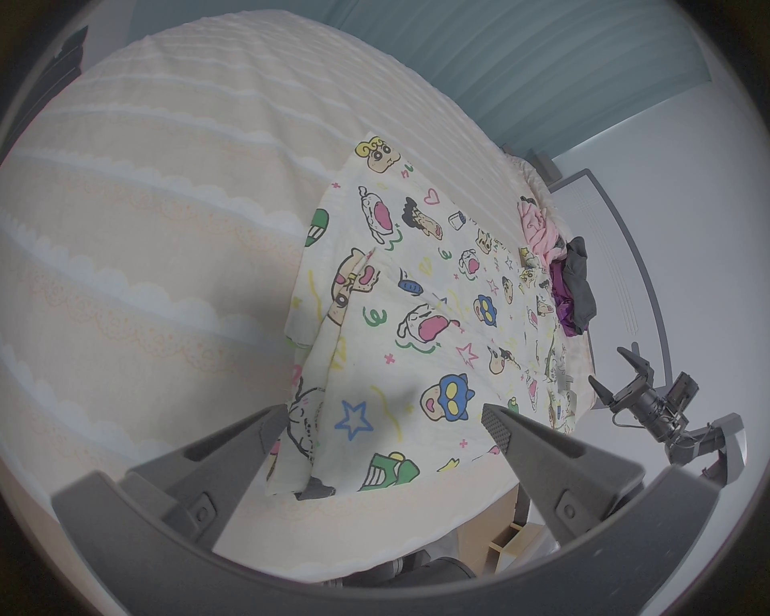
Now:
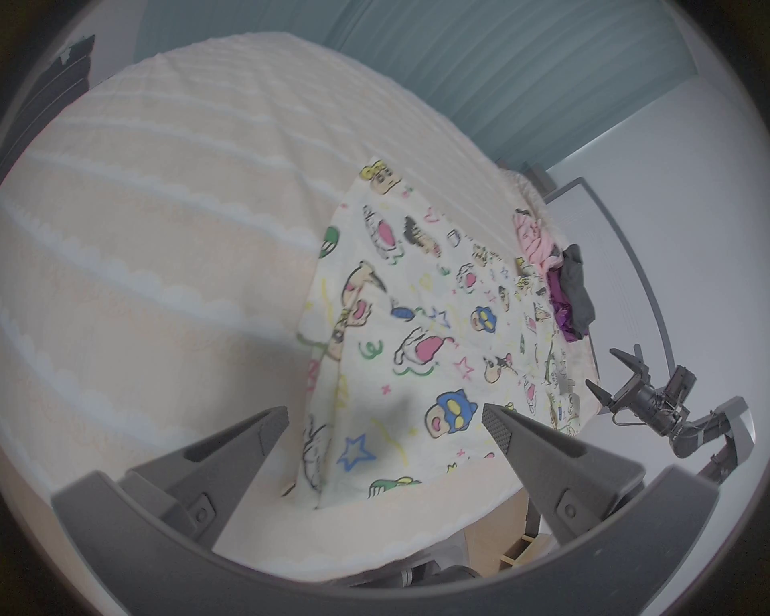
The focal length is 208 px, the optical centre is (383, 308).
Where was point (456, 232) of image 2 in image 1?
[460, 214]
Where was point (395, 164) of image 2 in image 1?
[395, 142]
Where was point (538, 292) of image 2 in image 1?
[541, 285]
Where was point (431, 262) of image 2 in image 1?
[432, 246]
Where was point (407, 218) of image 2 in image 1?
[407, 199]
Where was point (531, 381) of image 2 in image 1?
[534, 377]
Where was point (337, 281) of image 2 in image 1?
[325, 272]
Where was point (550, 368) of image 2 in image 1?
[550, 364]
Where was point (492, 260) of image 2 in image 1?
[496, 248]
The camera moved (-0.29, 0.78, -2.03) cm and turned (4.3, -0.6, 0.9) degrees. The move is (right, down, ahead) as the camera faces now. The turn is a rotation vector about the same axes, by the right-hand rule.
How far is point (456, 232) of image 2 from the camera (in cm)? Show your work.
Match in image 1: (460, 214)
Lens distortion: too large to triangulate
Depth ≈ 30.9 cm
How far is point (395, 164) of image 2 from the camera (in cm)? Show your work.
Match in image 1: (395, 142)
Lens distortion: too large to triangulate
Depth ≈ 29.1 cm
